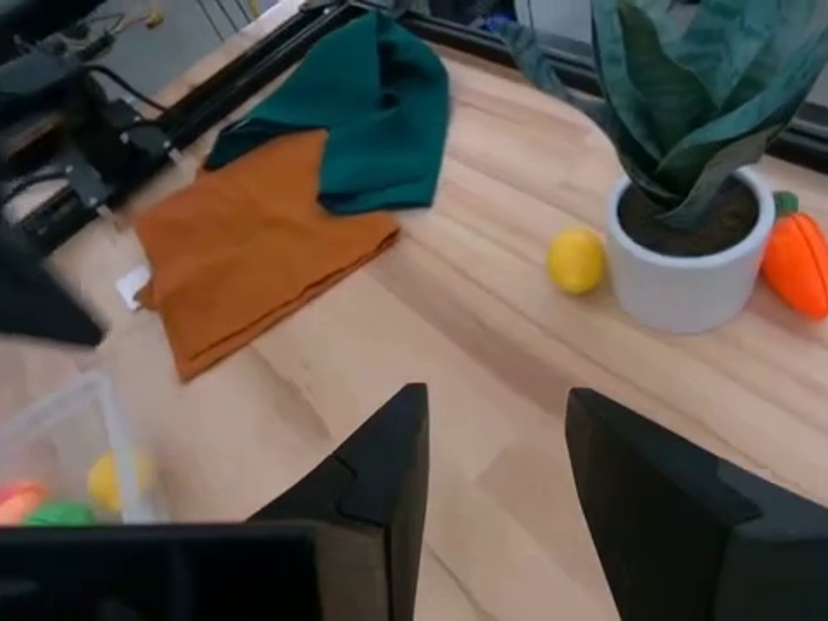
- If the goal is to get the orange carrot located at (801, 261) farther from the photo's vertical midline, should I tap its left or right side?
= left
- Which side of the image, left or right, is nearer to the orange carrot located at (801, 261)?
= right
